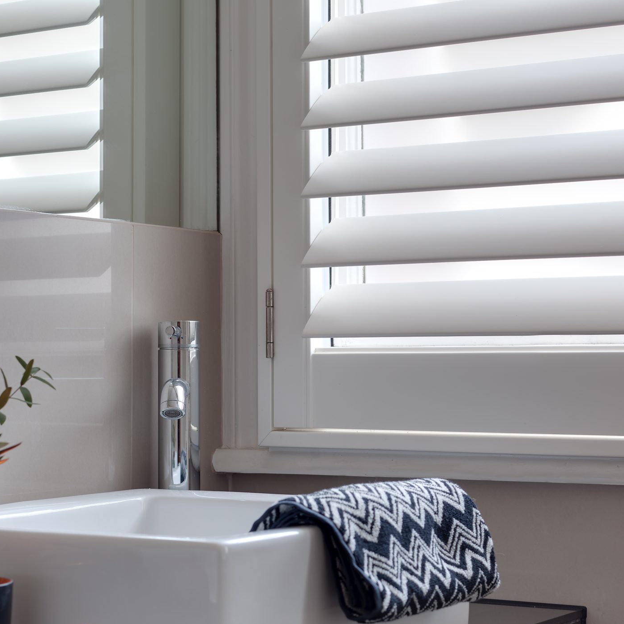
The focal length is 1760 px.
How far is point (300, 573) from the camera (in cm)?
144.7
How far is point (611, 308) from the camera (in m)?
1.830
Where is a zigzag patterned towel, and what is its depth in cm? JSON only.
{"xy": [397, 544], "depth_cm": 151.1}
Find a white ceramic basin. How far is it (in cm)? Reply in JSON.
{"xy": [161, 596], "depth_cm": 138.7}
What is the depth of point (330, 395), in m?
2.020
